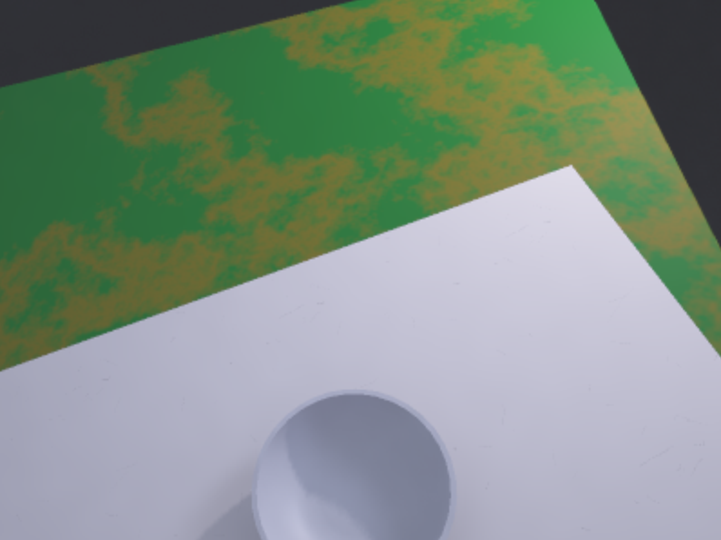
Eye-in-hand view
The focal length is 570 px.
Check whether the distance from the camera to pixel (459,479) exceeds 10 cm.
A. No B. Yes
B. Yes
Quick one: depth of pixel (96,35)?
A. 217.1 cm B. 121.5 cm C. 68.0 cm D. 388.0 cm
A. 217.1 cm
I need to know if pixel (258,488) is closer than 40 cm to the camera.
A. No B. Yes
B. Yes
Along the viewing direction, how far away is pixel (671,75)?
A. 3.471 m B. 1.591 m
B. 1.591 m
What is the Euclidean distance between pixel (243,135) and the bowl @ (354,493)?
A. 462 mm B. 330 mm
B. 330 mm
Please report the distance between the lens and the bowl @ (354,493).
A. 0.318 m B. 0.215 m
A. 0.318 m
